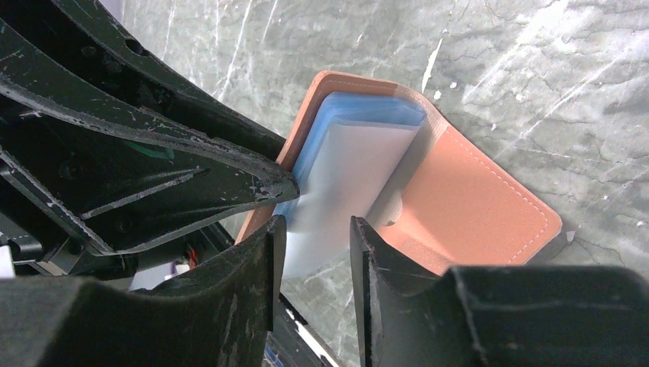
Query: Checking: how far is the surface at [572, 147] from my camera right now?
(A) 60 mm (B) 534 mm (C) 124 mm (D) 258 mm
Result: C
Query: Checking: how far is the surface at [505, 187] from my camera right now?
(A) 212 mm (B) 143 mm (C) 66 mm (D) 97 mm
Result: B
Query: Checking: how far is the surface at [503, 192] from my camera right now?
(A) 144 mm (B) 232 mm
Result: A
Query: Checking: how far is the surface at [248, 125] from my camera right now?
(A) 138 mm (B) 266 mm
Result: A
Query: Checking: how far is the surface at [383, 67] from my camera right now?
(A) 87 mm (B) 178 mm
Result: B
